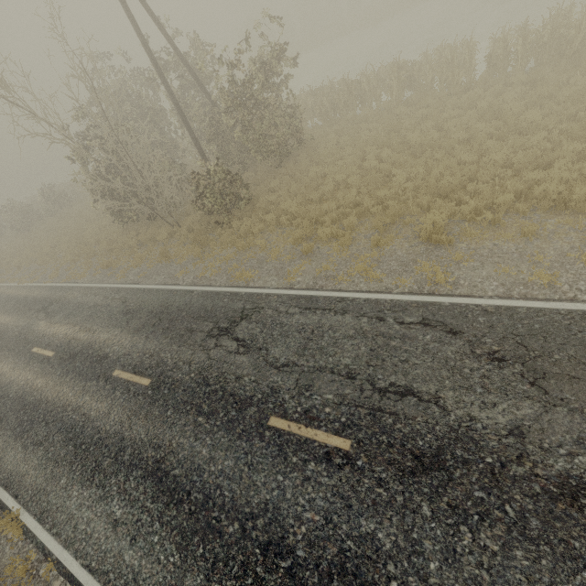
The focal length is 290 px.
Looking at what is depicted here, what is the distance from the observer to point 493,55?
13227mm

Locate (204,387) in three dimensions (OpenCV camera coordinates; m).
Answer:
(-2.23, 2.39, 7.39)

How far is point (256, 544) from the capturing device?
4.85 m

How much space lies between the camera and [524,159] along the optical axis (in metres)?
8.95

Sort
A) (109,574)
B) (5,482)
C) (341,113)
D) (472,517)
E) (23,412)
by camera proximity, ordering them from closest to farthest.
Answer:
(472,517)
(109,574)
(5,482)
(23,412)
(341,113)

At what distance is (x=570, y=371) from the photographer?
16.0ft

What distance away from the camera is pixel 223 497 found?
217 inches

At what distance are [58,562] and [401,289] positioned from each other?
954 cm

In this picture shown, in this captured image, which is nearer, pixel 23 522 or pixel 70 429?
pixel 23 522

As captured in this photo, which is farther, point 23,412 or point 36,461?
point 23,412

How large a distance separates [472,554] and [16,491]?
10.3 meters

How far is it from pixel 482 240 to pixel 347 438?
610cm

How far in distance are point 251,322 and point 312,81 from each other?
29.9m

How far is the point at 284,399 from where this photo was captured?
6.38 m

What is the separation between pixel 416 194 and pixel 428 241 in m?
2.72

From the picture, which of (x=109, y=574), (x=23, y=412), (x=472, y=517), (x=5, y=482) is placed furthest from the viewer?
(x=23, y=412)

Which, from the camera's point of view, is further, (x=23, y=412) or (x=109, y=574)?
(x=23, y=412)

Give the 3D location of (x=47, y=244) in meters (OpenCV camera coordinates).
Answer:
(-17.63, -3.51, 21.02)

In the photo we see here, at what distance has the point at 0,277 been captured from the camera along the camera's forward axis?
21.6 meters

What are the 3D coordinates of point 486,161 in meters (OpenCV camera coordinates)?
(6.20, -4.21, 9.38)

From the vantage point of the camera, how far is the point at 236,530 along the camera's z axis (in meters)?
5.09

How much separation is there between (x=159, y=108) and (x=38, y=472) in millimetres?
20451

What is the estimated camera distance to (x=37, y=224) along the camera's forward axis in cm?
2828
